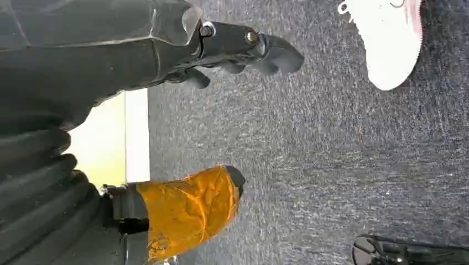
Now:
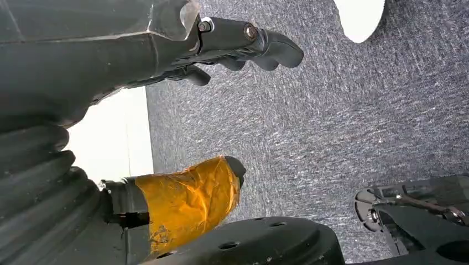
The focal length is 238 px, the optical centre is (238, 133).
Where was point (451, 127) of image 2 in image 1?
[465, 198]
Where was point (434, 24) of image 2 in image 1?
[467, 86]
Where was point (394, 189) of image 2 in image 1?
[395, 245]
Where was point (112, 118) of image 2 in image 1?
[110, 107]
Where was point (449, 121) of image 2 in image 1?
[465, 191]
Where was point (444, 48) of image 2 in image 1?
out of view
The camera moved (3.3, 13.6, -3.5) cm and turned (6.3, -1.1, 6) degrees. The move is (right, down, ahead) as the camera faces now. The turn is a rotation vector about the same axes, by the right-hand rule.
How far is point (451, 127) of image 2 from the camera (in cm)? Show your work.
Match in image 1: (465, 198)
Lens distortion: small
With the camera's turn undone = (465, 198) rotated by (-6.3, 1.1, -6) degrees = (489, 203)
Parallax in y = 203 - 127 = 76 px
Pixels from centre = 203 - 133 = 70 px
Depth = (focal length * move down - pixels from centre * move ahead) / parallax = (238 * 13.6 - 70 * (-3.5)) / 76 = (3236.8 - (-245)) / 76 = 3481.8 / 76 = 45.8 cm
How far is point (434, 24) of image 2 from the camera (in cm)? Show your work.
Match in image 1: (467, 86)
Lens distortion: small
With the camera's turn undone = (467, 86) rotated by (-6.3, 1.1, -6) degrees = (466, 88)
Parallax in y = 88 - 24 = 64 px
Pixels from centre = 88 - 133 = -45 px
Depth = (focal length * move down - pixels from centre * move ahead) / parallax = (238 * 13.6 - (-45) * (-3.5)) / 64 = (3236.8 - 157.5) / 64 = 3079.3 / 64 = 48.1 cm
